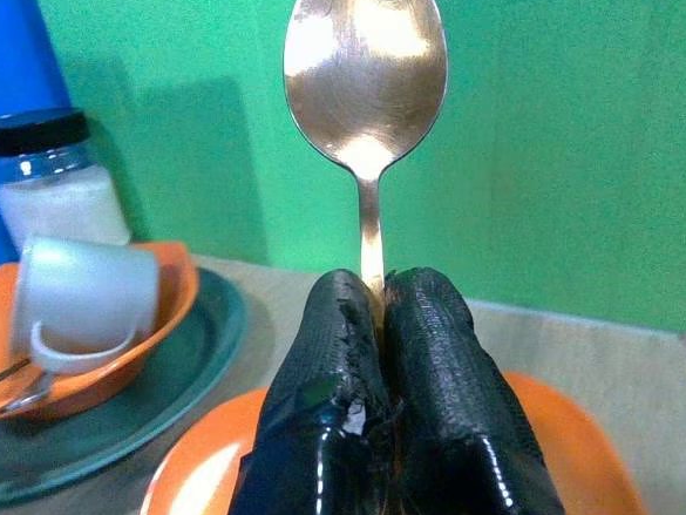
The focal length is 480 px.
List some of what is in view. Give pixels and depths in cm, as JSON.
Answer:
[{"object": "spoon", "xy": [365, 72], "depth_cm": 12.2}]

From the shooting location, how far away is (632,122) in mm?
268

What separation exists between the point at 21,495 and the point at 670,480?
31.3cm

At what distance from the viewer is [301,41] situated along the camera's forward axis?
124 mm

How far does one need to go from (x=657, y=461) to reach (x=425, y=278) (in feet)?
0.764

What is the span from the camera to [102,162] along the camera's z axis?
484 mm

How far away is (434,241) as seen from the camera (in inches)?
14.13

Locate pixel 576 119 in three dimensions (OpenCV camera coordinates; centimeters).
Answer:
(13.8, -8.2, 28.0)

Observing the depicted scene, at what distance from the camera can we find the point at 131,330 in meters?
0.293

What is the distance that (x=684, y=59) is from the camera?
0.245 m

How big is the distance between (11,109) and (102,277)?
0.303m

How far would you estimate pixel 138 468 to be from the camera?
266 mm

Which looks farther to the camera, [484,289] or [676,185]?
[484,289]

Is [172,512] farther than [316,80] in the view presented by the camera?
Yes

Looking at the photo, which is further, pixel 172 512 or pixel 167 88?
pixel 167 88

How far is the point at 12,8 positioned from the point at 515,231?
501 millimetres

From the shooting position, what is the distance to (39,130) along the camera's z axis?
16.29 inches

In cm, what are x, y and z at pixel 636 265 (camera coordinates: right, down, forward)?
(18.6, 0.5, 30.4)
